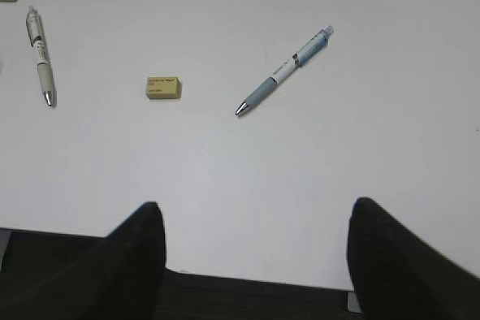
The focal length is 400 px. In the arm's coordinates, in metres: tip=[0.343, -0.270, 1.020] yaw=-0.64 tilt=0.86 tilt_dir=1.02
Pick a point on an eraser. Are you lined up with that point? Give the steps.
Eraser: at (159, 87)
Going straight down, the gripper lands at: (293, 317)
Error right in the picture ≈ -0.118 m
Error up in the picture ≈ 0.202 m
Picture right, in the arm's axes = (cos(yaw), sin(yaw)) = (cos(-0.64), sin(-0.64)) = (0.802, -0.597)
Picture up, in the arm's axes = (-sin(yaw), cos(yaw)) = (0.597, 0.802)
Move = error right * picture right + error up * picture up = -0.118 * (0.802, -0.597) + 0.202 * (0.597, 0.802) = (0.026, 0.232) m
New position = tip + move = (0.343, -0.270) + (0.026, 0.232) = (0.369, -0.038) m
Distance to move = sqrt(0.026^2 + 0.232^2) = 0.233 m
Lined up (within 0.02 m)? 0.233 >= 0.02, so no
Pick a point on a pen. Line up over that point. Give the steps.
Pen: at (318, 42)
Going straight down, the gripper lands at: (293, 317)
Error right in the picture ≈ 0.049 m
Error up in the picture ≈ 0.249 m
Picture right, in the arm's axes = (cos(yaw), sin(yaw)) = (cos(-0.64), sin(-0.64)) = (0.802, -0.597)
Picture up, in the arm's axes = (-sin(yaw), cos(yaw)) = (0.597, 0.802)
Move = error right * picture right + error up * picture up = 0.049 * (0.802, -0.597) + 0.249 * (0.597, 0.802) = (0.188, 0.170) m
New position = tip + move = (0.343, -0.270) + (0.188, 0.170) = (0.531, -0.100) m
Distance to move = sqrt(0.188^2 + 0.170^2) = 0.253 m
Lined up before moving (within 0.02 m)? 0.253 >= 0.02, so no
